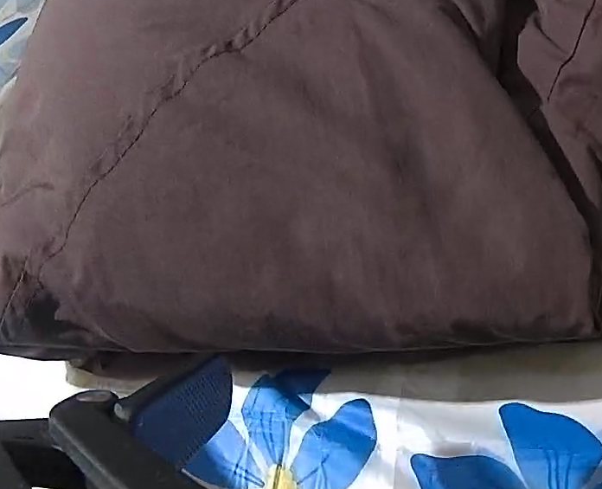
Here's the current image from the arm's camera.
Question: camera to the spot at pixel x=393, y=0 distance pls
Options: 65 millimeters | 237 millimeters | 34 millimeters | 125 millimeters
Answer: 237 millimeters

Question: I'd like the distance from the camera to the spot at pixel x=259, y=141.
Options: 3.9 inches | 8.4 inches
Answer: 8.4 inches

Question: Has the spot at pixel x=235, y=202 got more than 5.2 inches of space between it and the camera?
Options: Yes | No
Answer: Yes

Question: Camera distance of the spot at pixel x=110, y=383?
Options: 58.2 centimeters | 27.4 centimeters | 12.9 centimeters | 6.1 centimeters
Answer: 27.4 centimeters

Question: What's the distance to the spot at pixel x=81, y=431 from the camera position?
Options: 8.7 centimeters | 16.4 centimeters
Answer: 8.7 centimeters

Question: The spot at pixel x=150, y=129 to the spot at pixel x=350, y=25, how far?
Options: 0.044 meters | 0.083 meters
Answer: 0.083 meters

